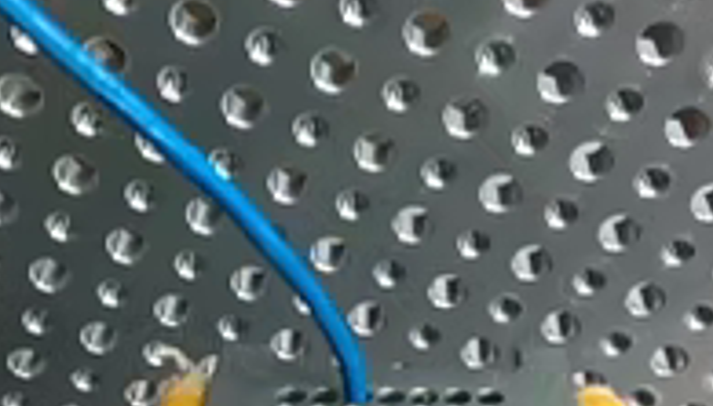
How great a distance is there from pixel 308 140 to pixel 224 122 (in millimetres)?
18

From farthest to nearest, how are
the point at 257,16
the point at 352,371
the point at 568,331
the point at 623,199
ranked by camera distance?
the point at 568,331 > the point at 623,199 > the point at 257,16 > the point at 352,371

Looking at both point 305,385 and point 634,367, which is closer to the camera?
point 305,385

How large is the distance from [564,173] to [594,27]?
3.2 centimetres

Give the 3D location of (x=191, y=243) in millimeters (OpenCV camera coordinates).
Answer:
(-36, 9, 243)

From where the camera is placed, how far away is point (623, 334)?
25.5cm

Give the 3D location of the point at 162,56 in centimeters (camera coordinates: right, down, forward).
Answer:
(-3.8, -2.9, 21.8)

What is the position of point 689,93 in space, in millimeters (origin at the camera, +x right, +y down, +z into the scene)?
(66, -22, 220)

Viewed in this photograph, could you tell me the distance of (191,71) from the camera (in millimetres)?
220

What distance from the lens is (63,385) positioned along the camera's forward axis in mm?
267

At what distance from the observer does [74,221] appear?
24.0 cm

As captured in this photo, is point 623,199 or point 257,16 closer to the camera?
point 257,16

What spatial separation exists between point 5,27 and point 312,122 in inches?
2.45

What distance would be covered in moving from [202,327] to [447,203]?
6.6 centimetres

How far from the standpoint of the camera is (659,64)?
0.216 metres

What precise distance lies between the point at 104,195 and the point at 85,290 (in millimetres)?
27

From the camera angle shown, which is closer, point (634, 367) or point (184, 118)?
point (184, 118)

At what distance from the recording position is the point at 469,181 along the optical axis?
23.2cm

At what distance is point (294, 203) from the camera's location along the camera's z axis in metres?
0.236

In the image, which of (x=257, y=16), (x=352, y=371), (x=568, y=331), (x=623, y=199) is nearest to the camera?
(x=352, y=371)

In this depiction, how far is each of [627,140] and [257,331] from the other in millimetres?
94

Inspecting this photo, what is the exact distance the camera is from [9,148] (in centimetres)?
23.4

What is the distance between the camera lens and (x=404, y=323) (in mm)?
254
